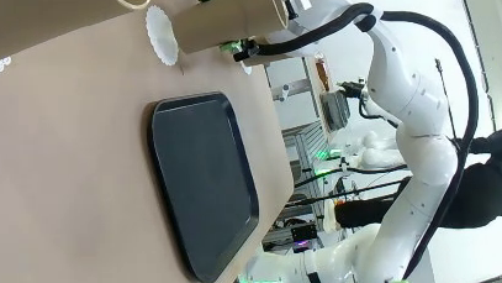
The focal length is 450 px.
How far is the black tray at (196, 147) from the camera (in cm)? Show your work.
True span ~ 26.4 cm
Edge pixels: (182, 98), (228, 262)
Apparent span = sqrt((228 - 182)**2 + (262 - 98)**2) = 170 px
Depth = focal length * true span / apparent span = 450 * 26.4 / 170 = 69.9 cm
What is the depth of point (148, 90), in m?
0.58
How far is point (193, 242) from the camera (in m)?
0.60
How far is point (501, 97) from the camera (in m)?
3.82
